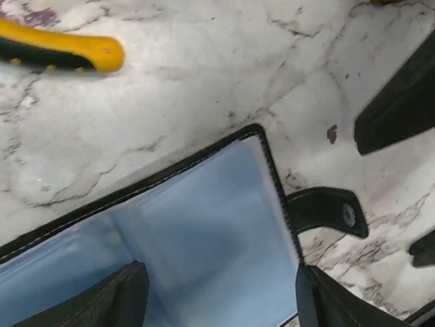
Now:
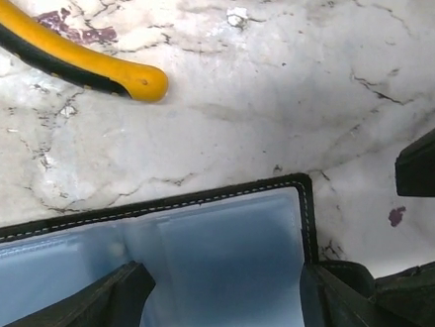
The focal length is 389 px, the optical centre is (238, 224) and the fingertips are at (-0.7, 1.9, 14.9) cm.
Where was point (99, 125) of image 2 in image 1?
[63, 109]
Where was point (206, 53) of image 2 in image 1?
[144, 19]
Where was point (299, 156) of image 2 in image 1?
[245, 99]
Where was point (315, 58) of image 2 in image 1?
[237, 9]
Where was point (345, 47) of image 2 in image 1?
out of view
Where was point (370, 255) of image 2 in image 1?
[322, 173]
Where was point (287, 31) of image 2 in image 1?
out of view
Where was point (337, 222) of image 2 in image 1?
[290, 151]
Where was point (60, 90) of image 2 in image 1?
[15, 81]
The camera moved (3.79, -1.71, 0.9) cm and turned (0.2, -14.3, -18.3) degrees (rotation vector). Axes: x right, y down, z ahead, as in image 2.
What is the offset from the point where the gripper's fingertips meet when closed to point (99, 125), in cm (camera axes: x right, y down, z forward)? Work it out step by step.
Match in image 1: (63, 109)
Lens distortion: small
Without the rotation = (63, 109) rotated by (-0.2, 14.3, 18.3) degrees = (209, 86)
Parallax in x = 209 - 99 = 110 px
Pixels from centre = 209 - 238 = -29 px
Depth = (focal length * move right - pixels from centre * move ahead) / parallax = (389 * 3.79 - (-29) * 0.9) / 110 = (1474.31 - (-26.1)) / 110 = 1500.41 / 110 = 13.6 cm
Right of the camera = (x - centre x) * depth / focal length = (99 - 238) * 13.6 / 389 = -4.9 cm
Down from the camera = (y - centre y) * depth / focal length = (125 - 224) * 13.6 / 389 = -3.5 cm
Offset = (right, down, depth) - fingertips = (-4.9, -3.5, 13.6) - (-0.7, 1.9, 14.9) = (-4.2, -5.4, -1.3) cm
If I closed now, would that point be between the fingertips? no
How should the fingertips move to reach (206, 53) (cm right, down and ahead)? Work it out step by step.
Match in image 1: (144, 19)
Lens distortion: small
Without the rotation = (144, 19) rotated by (-0.2, 14.3, 18.3) degrees = (309, 19)
Parallax in x = 309 - 206 = 103 px
Pixels from centre = 309 - 238 = 71 px
Depth = (focal length * move right - pixels from centre * move ahead) / parallax = (389 * 3.79 - 71 * 0.9) / 103 = (1474.31 - 63.9) / 103 = 1410.41 / 103 = 13.7 cm
Right of the camera = (x - centre x) * depth / focal length = (206 - 238) * 13.7 / 389 = -1.1 cm
Down from the camera = (y - centre y) * depth / focal length = (53 - 224) * 13.7 / 389 = -6.0 cm
Offset = (right, down, depth) - fingertips = (-1.1, -6.0, 13.7) - (-0.7, 1.9, 14.9) = (-0.4, -7.9, -1.2) cm
If I closed now, would that point be between the fingertips? no
